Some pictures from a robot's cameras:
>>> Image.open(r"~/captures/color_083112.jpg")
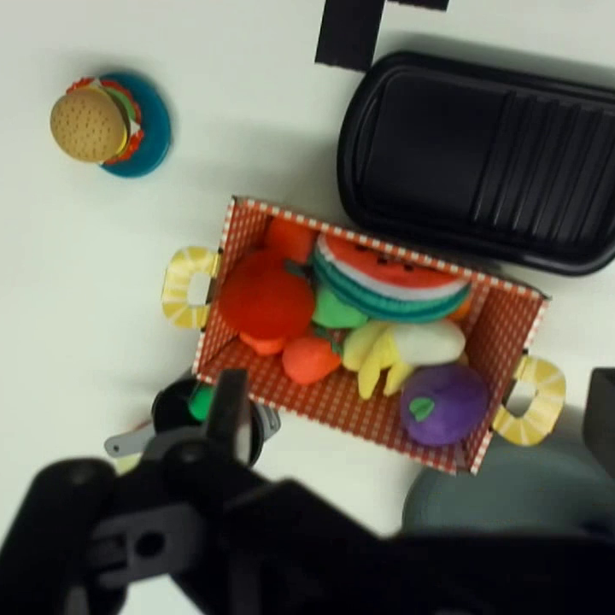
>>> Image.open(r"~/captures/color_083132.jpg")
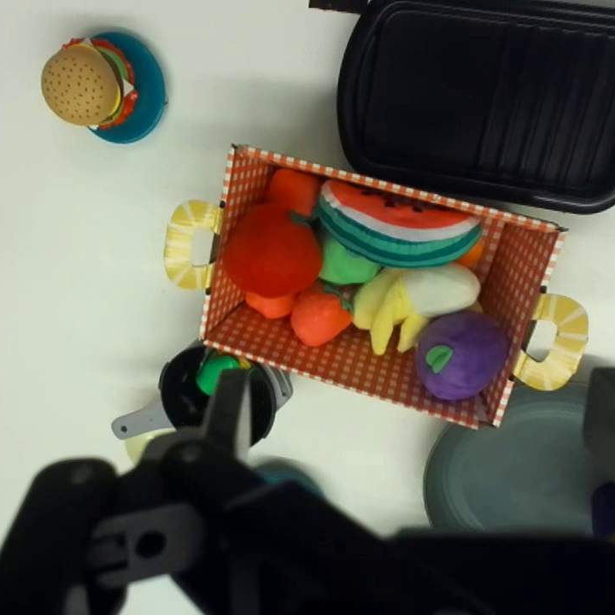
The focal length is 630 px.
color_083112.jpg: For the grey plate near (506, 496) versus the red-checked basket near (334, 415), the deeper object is the grey plate.
